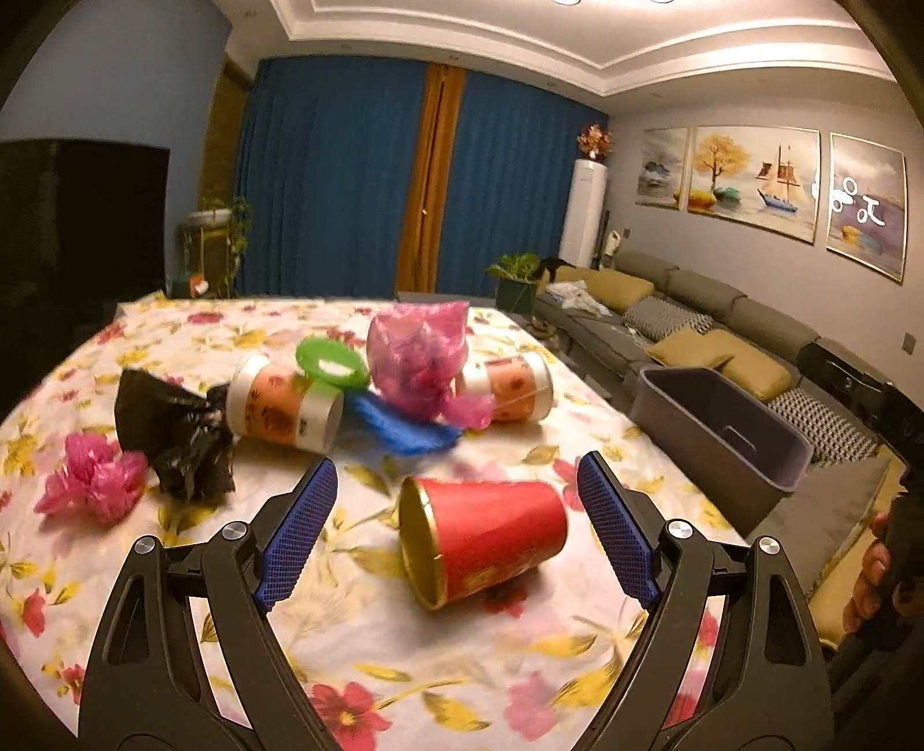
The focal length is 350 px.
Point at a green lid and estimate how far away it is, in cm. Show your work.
Pixel: (332, 361)
Endpoints: (325, 384), (341, 340)
Apparent span = √((341 − 325)² + (384 − 340)²) = 47 px
Real span ≈ 3.4 cm
Depth = focal length × real span ÷ apparent span = 350 × 3.4 ÷ 47 = 25.3 cm
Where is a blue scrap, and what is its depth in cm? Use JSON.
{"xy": [398, 427], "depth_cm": 26.2}
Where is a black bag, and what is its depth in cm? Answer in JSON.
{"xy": [173, 439], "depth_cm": 19.4}
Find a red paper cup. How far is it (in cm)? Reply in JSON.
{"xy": [491, 534], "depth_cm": 14.4}
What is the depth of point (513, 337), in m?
0.568
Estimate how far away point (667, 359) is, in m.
1.592
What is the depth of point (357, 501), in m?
0.216
